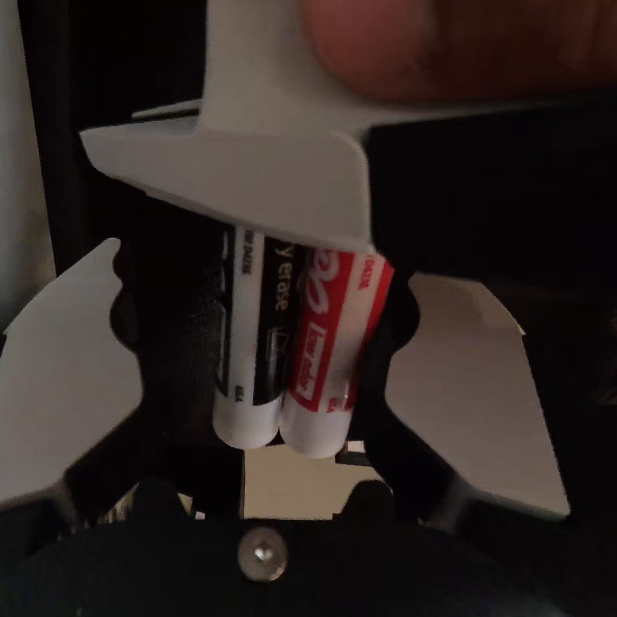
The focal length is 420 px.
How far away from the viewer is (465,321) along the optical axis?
0.097 m

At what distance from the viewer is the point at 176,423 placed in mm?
267

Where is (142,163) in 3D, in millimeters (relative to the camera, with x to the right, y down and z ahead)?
(-26, -23, 62)

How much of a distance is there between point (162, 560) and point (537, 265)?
0.173ft

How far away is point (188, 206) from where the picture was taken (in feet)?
0.206

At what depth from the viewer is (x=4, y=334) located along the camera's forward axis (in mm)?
82

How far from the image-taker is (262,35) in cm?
4.6

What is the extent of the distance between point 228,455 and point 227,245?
27.2cm

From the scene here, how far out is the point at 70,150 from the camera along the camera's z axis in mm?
132

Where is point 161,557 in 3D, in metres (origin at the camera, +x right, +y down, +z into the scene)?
(-0.018, 0.029, 0.051)

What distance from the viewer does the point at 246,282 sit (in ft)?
0.285

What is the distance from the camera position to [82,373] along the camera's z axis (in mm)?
77

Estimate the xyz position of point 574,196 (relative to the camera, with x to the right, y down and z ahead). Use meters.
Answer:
(0.024, -0.011, 0.040)

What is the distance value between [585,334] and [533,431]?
18.2 cm

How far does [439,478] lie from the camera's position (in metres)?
0.069
